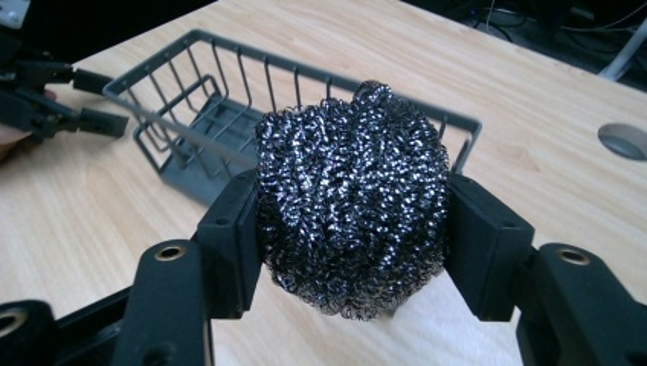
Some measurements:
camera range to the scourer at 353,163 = 3 in
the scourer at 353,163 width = 2 in
